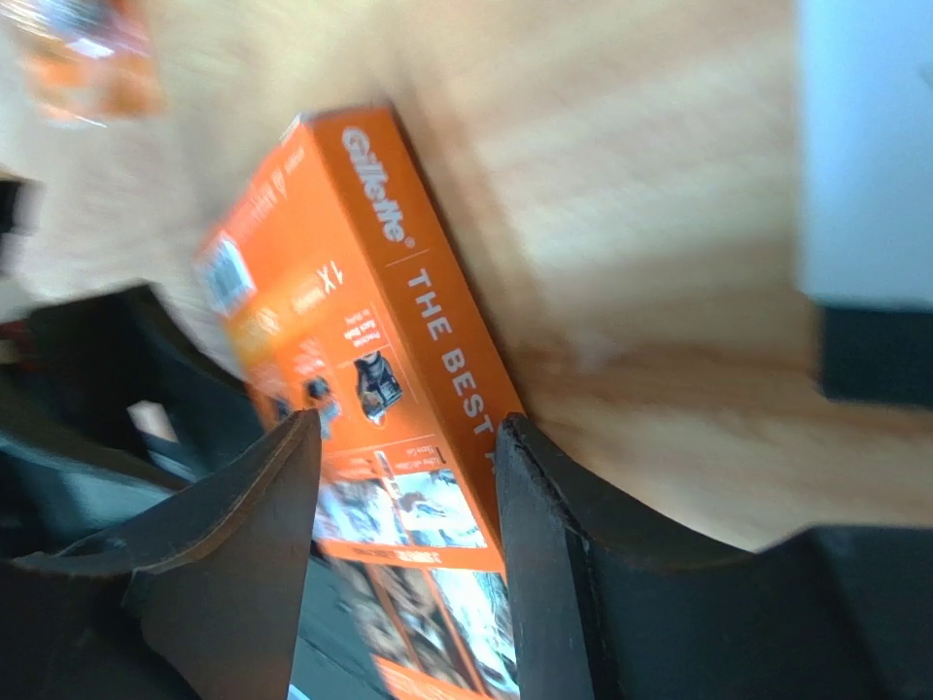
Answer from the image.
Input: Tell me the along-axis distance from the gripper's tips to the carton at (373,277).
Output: 2.3 centimeters
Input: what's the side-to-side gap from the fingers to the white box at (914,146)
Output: 5.1 centimeters right
